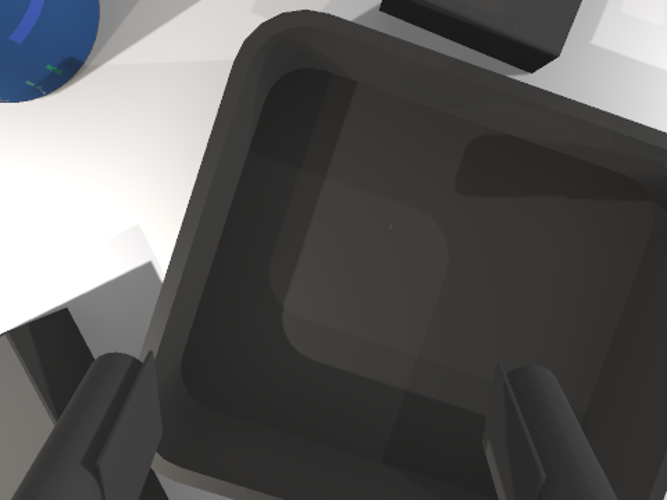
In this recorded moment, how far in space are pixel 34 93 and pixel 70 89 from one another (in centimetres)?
1.5

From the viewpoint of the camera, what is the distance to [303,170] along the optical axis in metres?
0.252

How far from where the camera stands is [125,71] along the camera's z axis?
25.1cm

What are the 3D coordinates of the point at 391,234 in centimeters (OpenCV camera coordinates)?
(2.4, -0.7, 25.5)

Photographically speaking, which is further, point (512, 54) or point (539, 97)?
point (512, 54)

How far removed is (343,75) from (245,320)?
10.8 cm

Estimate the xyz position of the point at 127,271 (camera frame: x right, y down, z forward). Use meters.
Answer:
(-0.086, 0.009, 0.257)

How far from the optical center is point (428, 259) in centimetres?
25.6

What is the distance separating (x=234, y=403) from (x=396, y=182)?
115 millimetres

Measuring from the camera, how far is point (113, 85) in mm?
251

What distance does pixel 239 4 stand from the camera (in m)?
0.250

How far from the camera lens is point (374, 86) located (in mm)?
249

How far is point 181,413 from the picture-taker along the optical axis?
23.7 centimetres

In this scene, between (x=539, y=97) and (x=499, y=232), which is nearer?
(x=539, y=97)

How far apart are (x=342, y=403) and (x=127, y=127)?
14.6 cm

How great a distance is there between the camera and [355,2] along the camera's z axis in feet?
0.822
